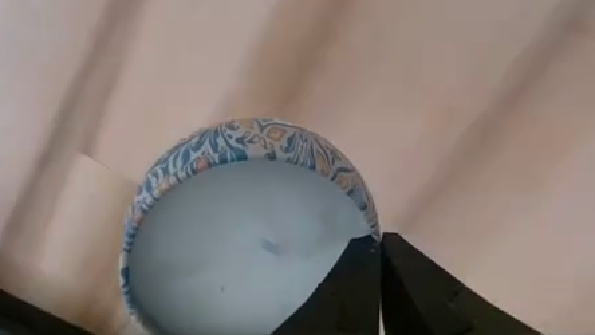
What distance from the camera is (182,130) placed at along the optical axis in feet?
0.632

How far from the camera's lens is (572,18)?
0.496 feet

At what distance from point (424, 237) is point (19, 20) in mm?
190

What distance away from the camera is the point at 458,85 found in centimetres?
16.7

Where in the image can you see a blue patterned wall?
(237, 142)

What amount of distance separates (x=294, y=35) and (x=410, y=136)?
6.2 centimetres

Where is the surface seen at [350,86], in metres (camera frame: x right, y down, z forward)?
(0.022, -0.032, 0.174)

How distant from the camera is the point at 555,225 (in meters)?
0.180

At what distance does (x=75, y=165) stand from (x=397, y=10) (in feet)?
0.519

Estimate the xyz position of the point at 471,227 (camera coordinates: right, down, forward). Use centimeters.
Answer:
(7.7, 2.6, 18.5)

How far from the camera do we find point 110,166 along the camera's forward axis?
20.6 centimetres

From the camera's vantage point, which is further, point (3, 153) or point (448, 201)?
point (3, 153)

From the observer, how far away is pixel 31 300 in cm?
24.7

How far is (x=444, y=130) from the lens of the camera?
174 millimetres

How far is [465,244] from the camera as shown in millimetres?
189

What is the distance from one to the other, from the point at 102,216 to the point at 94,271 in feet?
0.114

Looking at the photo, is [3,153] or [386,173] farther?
[3,153]
